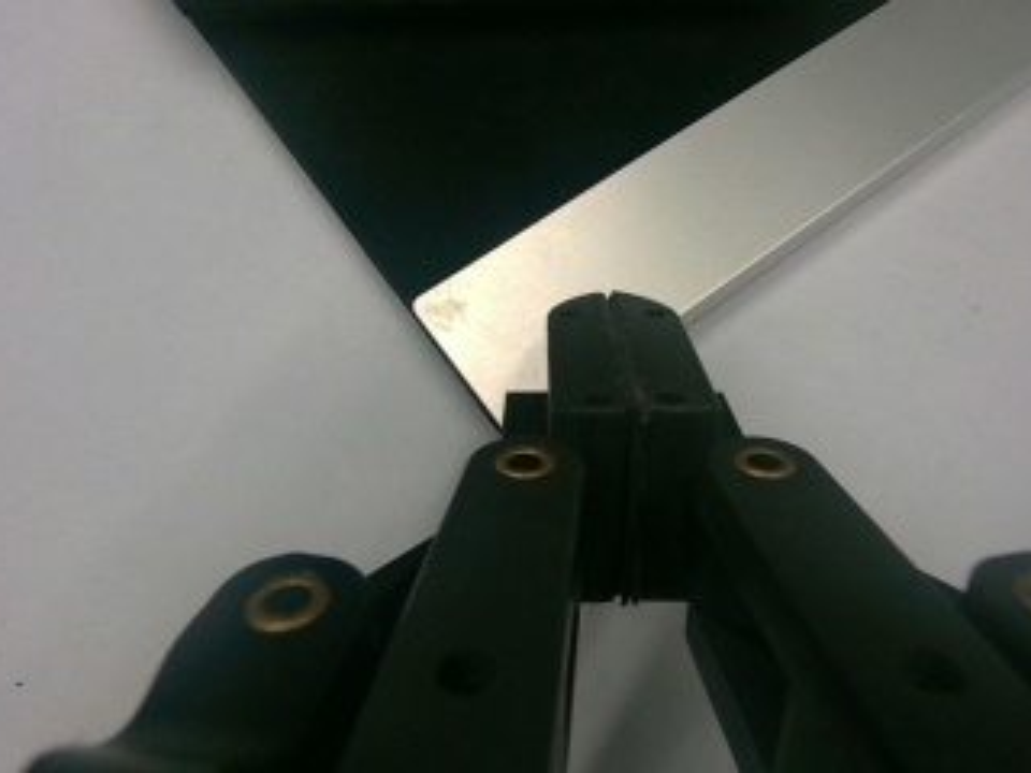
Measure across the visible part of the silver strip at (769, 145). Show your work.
Physical span ≈ 2.9 cm
Endpoints: (738, 95), (820, 226)
Span in pixels = √((820 - 738)² + (226 - 95)²) = 155 px
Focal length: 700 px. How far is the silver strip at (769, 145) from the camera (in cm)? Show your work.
Distance from the camera = focal length × physical span / span in pixels = 700 × 2.9 / 155 = 13.1 cm
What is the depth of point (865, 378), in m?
0.109
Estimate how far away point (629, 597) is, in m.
0.084
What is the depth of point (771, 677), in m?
0.065
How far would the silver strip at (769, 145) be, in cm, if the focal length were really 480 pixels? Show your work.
Distance from the camera = focal length × physical span / span in pixels = 480 × 2.9 / 155 = 9.0 cm
